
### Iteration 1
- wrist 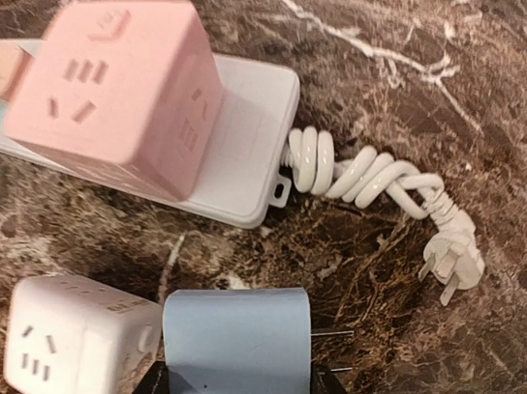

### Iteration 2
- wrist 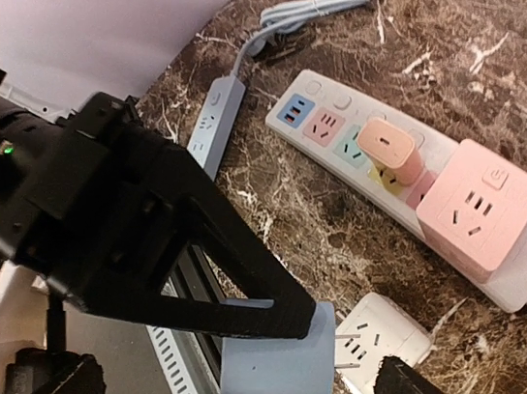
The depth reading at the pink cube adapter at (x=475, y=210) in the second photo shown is 0.157 metres.
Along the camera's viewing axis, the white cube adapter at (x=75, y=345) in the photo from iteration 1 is 0.104 metres out.
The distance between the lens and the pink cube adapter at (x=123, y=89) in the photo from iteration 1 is 0.088 metres.
